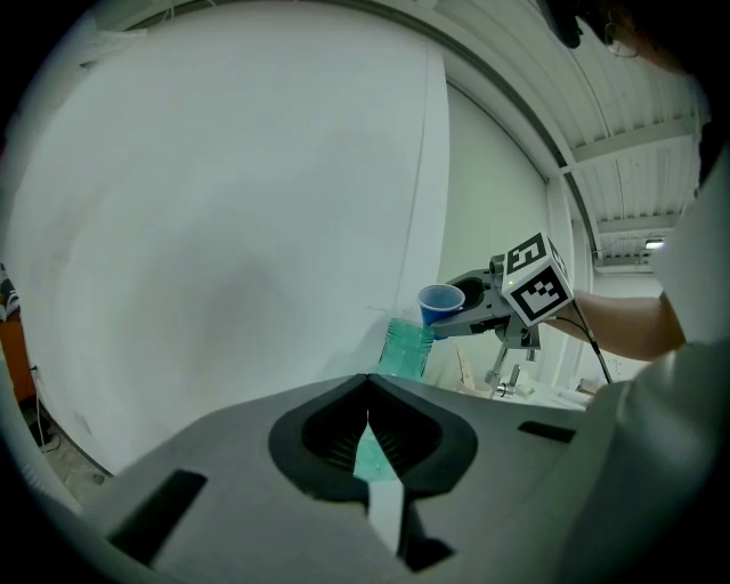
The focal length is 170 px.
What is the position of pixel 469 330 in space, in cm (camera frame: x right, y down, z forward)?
(13.9, 5.4, 20.9)

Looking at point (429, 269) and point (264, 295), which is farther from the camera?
point (429, 269)

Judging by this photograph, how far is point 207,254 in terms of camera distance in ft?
0.753

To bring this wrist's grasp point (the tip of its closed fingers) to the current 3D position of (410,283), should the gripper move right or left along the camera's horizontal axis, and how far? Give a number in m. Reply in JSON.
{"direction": "right", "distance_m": 0.083}

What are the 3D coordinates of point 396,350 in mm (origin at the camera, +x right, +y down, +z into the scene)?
(37, 75, 205)

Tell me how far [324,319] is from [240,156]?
356mm

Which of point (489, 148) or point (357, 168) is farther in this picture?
point (489, 148)

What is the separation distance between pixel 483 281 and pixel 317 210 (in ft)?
0.987

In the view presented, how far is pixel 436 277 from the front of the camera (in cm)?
37.3

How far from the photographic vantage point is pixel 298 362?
284 millimetres

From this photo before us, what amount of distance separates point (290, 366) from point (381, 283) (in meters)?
0.230

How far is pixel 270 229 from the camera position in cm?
26.4

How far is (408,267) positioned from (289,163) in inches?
12.35

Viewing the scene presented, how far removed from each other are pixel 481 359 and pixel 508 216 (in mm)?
777

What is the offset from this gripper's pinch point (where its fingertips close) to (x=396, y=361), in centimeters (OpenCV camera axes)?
(2.9, 3.4, 9.2)

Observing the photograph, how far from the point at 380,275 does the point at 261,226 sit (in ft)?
0.762

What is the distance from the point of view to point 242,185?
0.795 ft

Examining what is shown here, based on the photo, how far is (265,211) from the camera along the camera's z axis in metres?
0.259

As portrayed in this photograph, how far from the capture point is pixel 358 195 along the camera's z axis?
12.22 inches

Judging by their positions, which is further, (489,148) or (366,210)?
(489,148)

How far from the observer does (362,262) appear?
317 millimetres

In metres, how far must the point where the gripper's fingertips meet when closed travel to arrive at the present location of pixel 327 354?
0.216

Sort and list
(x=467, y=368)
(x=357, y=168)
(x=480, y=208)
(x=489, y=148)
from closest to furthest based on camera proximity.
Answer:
1. (x=357, y=168)
2. (x=467, y=368)
3. (x=480, y=208)
4. (x=489, y=148)

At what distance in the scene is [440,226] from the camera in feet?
1.227

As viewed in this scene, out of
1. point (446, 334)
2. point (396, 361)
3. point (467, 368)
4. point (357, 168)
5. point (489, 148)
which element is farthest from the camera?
point (489, 148)

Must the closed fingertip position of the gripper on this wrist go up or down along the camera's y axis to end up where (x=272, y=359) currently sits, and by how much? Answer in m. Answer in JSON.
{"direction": "down", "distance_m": 0.069}

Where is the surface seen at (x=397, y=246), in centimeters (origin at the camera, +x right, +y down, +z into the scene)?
(6.3, -8.8, 33.9)
